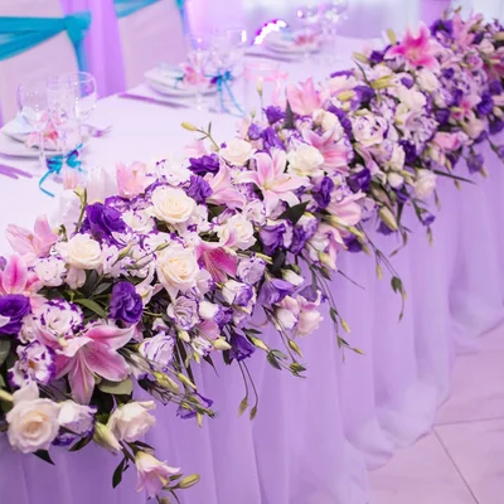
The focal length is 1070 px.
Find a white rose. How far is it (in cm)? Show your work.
Pixel: (32, 421)
Opposite edges: (30, 452), (32, 382)
Size in pixels = sqrt((32 - 30)**2 + (452 - 382)**2) = 70 px
Physical size ~ 9.6 cm
Depth = focal length * physical size / size in pixels = 1070 * 9.6 / 70 = 146.7 cm
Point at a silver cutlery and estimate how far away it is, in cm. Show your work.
Pixel: (153, 101)
Opposite edges: (117, 95), (188, 107)
Size in pixels = sqrt((188 - 117)**2 + (107 - 95)**2) = 72 px
Physical size ~ 18.3 cm
Depth = focal length * physical size / size in pixels = 1070 * 18.3 / 72 = 272.0 cm
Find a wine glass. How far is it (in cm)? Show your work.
Pixel: (35, 111)
Opposite edges: (30, 82), (43, 166)
Size in pixels = sqrt((43 - 30)**2 + (166 - 82)**2) = 85 px
Physical size ~ 18.2 cm
Depth = focal length * physical size / size in pixels = 1070 * 18.2 / 85 = 229.1 cm
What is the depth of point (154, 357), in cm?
158.1
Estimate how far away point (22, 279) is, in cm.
157.5
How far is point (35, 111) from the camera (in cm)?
228.4
